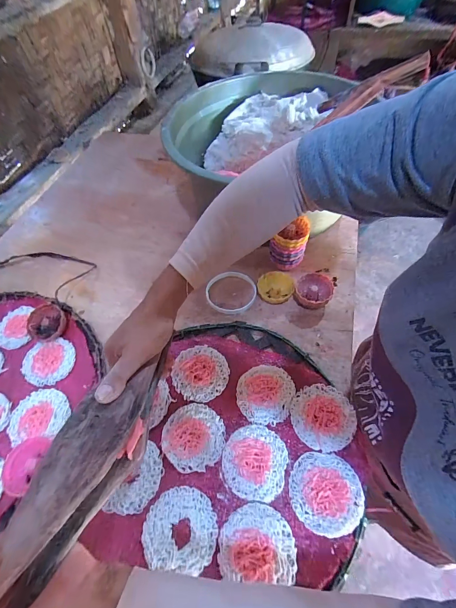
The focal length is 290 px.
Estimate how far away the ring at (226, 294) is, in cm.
51.6
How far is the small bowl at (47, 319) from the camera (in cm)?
46.4
